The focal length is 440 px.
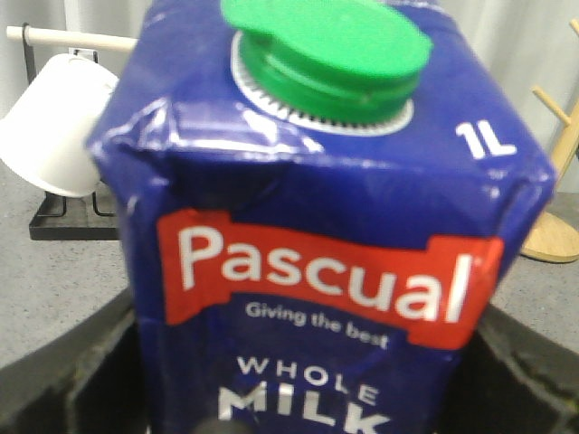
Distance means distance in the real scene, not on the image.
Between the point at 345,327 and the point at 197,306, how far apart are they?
23mm

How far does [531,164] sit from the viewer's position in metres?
0.06

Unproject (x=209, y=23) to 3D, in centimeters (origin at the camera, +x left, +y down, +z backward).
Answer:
(1.4, -2.9, -7.6)

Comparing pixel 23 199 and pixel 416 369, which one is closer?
pixel 416 369

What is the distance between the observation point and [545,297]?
44.8 centimetres

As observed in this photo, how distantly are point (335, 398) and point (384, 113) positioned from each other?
51 millimetres

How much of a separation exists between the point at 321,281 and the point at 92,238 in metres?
0.41

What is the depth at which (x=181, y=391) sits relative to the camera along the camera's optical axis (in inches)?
3.15

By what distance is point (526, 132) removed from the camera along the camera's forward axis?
0.07 metres

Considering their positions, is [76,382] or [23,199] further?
[23,199]

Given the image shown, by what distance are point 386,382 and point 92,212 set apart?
43.1cm

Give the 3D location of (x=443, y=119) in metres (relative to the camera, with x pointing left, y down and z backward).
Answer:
(-0.022, -0.011, -0.064)

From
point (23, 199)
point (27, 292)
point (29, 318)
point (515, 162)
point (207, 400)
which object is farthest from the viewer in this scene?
point (23, 199)

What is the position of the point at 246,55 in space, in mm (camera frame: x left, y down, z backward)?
(6, -20, -64)

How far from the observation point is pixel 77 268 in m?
0.39

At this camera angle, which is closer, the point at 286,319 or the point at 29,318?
the point at 286,319

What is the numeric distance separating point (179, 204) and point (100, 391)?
3.8cm

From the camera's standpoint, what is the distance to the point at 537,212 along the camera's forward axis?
2.39 inches

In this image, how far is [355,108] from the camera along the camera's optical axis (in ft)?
0.20

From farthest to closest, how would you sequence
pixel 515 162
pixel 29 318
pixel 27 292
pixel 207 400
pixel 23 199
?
pixel 23 199 → pixel 27 292 → pixel 29 318 → pixel 207 400 → pixel 515 162

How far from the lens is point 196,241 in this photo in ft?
0.21

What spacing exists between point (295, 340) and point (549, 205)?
69.4 centimetres

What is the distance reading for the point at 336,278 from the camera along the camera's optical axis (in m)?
0.07
